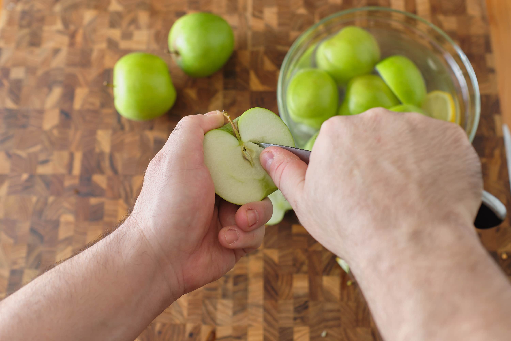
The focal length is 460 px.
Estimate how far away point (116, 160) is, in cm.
51.1
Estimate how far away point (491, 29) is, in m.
0.54
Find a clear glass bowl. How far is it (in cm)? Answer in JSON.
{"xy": [392, 42], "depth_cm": 52.4}
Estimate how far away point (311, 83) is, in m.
0.46
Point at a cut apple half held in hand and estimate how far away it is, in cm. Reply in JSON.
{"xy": [244, 155], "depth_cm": 36.7}
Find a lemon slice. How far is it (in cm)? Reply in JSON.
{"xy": [440, 106], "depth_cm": 48.7}
